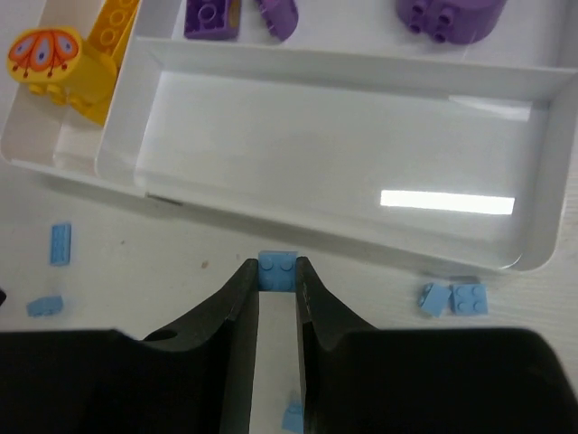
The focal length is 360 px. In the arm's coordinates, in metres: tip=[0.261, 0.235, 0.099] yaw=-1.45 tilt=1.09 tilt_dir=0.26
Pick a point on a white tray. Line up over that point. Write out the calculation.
White tray: pixel (300, 133)
Where the gripper would land: (278, 265)
Gap right in the image ~ -0.007 m, after correcting for the viewing angle (in raw pixels, the point is right of the landing spot)
Gap up in the image ~ 0.091 m
Image right, in the arm's axes = (cos(yaw), sin(yaw)) = (cos(-1.45), sin(-1.45)) = (0.121, -0.993)
Image up, in the arm's axes = (-sin(yaw), cos(yaw)) = (0.993, 0.121)
Move = gap right * image right + gap up * image up = -0.007 * (0.121, -0.993) + 0.091 * (0.993, 0.121) = (0.090, 0.018) m
Target = tip + move = (0.261, 0.235) + (0.090, 0.018) = (0.351, 0.253) m
Distance to move = sqrt(0.090**2 + 0.018**2) = 0.092 m
Lined up to begin with (within 0.02 m)? 0.092 >= 0.02, so no
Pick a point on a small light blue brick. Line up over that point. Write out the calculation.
Small light blue brick: pixel (468, 297)
Where the gripper would land: (278, 265)
Gap right in the image ~ 0.084 m
Gap up in the image ~ -0.016 m
Image right, in the arm's axes = (cos(yaw), sin(yaw)) = (cos(-1.45), sin(-1.45)) = (0.121, -0.993)
Image up, in the arm's axes = (-sin(yaw), cos(yaw)) = (0.993, 0.121)
Move = gap right * image right + gap up * image up = 0.084 * (0.121, -0.993) + (-0.016) * (0.993, 0.121) = (-0.006, -0.085) m
Target = tip + move = (0.261, 0.235) + (-0.006, -0.085) = (0.255, 0.150) m
Distance to move = sqrt((-0.006)**2 + (-0.085)**2) = 0.085 m
Lined up to begin with (within 0.02 m)? 0.085 >= 0.02, so no
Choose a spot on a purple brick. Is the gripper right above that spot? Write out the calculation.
Purple brick: pixel (213, 20)
Where the gripper would land: (278, 265)
Gap right in the image ~ -0.057 m
Gap up in the image ~ 0.167 m
Image right, in the arm's axes = (cos(yaw), sin(yaw)) = (cos(-1.45), sin(-1.45)) = (0.121, -0.993)
Image up, in the arm's axes = (-sin(yaw), cos(yaw)) = (0.993, 0.121)
Move = gap right * image right + gap up * image up = -0.057 * (0.121, -0.993) + 0.167 * (0.993, 0.121) = (0.159, 0.077) m
Target = tip + move = (0.261, 0.235) + (0.159, 0.077) = (0.420, 0.312) m
Distance to move = sqrt(0.159**2 + 0.077**2) = 0.177 m
Lined up (within 0.02 m)? 0.177 >= 0.02, so no
